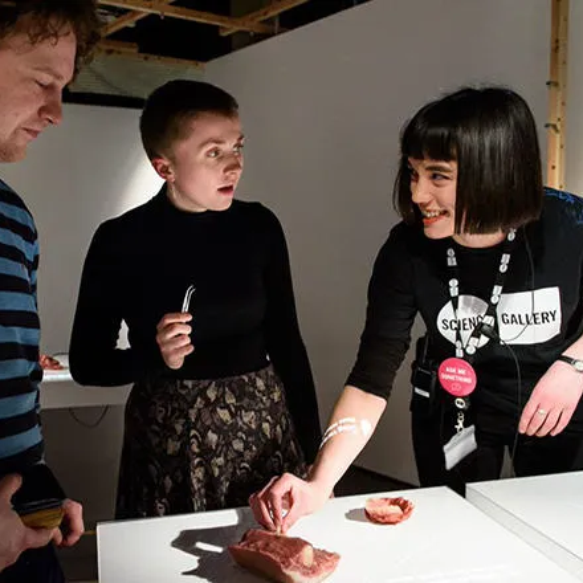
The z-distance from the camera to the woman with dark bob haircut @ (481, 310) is 160 cm.
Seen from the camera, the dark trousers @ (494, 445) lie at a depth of 165 cm.
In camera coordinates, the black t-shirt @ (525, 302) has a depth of 159 cm.
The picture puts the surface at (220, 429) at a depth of 154 cm.
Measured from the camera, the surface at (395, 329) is 165 cm away.
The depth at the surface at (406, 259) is 166 cm.
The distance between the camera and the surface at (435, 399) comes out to 169 cm.
